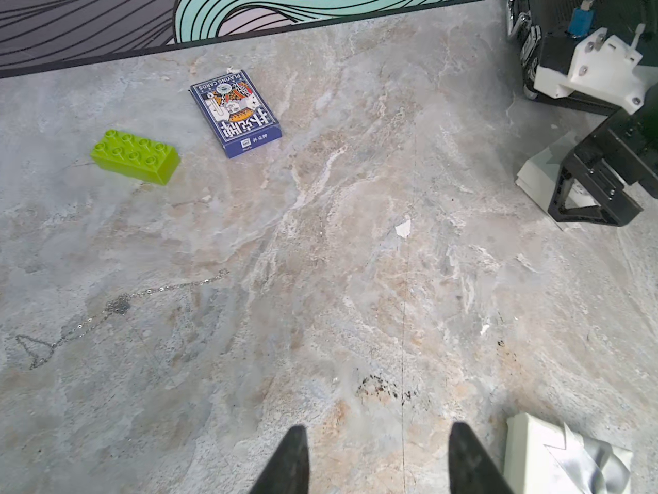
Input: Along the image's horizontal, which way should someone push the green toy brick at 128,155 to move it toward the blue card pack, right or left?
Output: right
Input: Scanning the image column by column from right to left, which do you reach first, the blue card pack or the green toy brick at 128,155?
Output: the blue card pack
